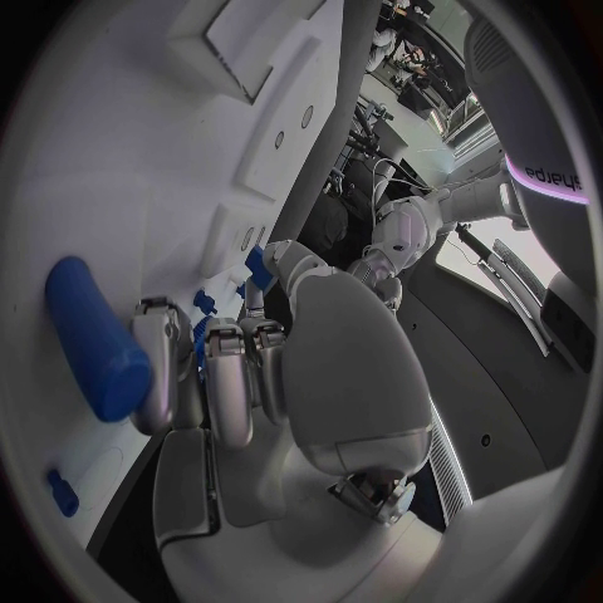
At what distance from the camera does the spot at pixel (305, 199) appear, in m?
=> Its depth is about 0.433 m.
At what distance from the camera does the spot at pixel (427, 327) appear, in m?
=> Its depth is about 1.716 m.
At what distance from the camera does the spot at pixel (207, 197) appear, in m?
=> Its depth is about 0.088 m.
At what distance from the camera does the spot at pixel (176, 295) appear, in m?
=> Its depth is about 0.102 m.
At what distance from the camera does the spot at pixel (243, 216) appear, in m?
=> Its depth is about 0.136 m.
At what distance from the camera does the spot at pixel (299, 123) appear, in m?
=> Its depth is about 0.127 m.
